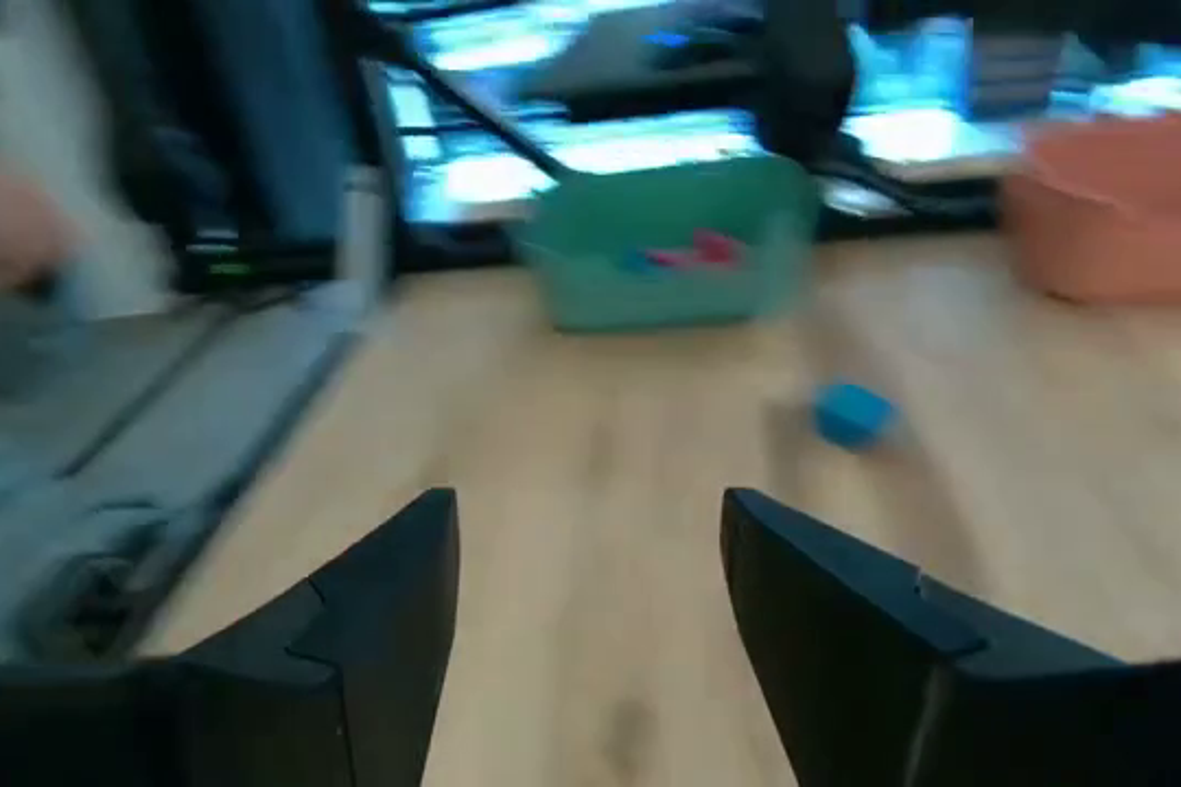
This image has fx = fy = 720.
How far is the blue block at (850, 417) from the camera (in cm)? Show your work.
True span ≈ 3.4 cm
Edges: (840, 443), (862, 387)
Apparent span = √((862 - 840)² + (443 - 387)²) = 60 px
Distance = focal length · true span / apparent span = 720 · 3.4 / 60 = 40.8 cm
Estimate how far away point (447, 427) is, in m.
0.471
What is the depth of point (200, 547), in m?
0.414
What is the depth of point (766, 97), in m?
0.541
